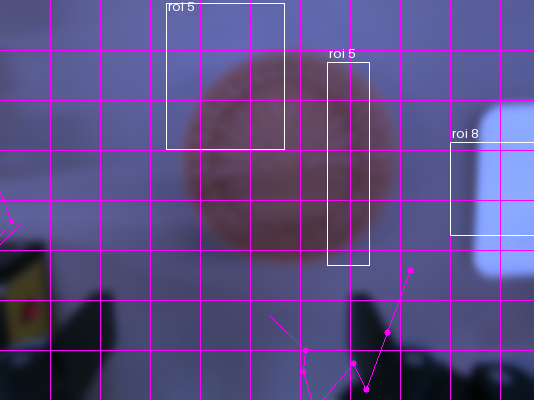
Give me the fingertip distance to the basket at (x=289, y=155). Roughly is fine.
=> 17 inches
